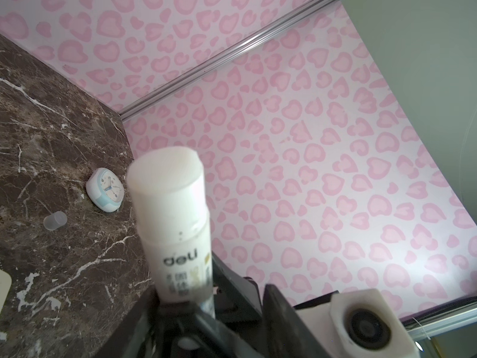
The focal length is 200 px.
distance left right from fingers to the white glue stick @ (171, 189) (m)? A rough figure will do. 0.01 meters left.
